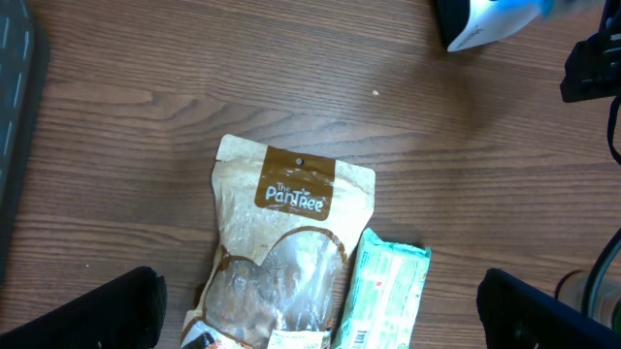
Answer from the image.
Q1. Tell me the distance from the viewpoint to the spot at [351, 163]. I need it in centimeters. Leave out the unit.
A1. 32.4

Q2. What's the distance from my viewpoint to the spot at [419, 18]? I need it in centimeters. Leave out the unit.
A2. 33.7

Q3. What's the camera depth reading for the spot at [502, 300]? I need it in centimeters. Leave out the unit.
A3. 8.2

